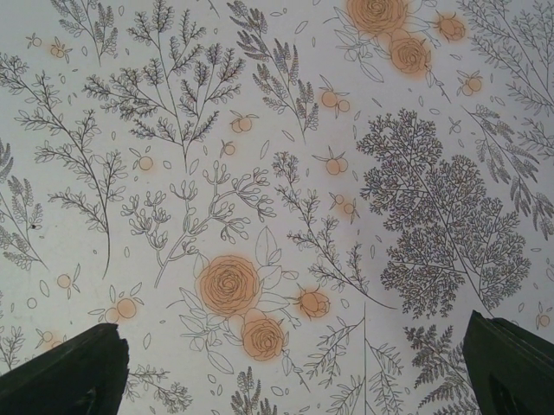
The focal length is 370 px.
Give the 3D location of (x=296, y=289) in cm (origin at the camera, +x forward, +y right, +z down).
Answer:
(24.3, 1.3, 5.4)

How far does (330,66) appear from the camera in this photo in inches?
10.15

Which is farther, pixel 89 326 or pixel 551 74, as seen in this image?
pixel 551 74

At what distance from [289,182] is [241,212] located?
38mm

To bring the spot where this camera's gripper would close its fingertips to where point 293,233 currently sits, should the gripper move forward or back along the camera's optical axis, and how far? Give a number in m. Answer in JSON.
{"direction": "forward", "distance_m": 0.151}

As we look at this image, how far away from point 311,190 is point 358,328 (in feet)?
0.316

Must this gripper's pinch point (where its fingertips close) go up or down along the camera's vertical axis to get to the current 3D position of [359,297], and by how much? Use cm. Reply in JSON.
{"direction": "down", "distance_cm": 2.5}

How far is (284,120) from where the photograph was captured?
25.3cm

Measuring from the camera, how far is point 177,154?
0.815 ft

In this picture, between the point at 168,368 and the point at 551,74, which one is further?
the point at 551,74

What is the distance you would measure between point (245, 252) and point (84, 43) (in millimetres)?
175

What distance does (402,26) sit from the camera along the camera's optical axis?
26.3 cm

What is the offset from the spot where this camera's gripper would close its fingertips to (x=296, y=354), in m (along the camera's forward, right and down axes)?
(0.144, 0.006, 0.060)

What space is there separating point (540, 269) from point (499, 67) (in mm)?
149

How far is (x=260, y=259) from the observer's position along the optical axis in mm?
244

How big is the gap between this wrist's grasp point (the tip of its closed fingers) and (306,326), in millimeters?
153

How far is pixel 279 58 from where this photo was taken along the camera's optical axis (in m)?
0.257

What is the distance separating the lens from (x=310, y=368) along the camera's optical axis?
0.782ft

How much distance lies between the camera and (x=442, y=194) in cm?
25.2

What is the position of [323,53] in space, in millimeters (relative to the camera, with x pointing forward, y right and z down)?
(259, 33, -108)

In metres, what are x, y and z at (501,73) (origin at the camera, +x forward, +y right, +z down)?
(0.262, 0.164, -0.098)

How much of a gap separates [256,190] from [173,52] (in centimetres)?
11.0

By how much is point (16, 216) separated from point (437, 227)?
0.903 ft

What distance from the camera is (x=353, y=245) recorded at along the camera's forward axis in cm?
24.7
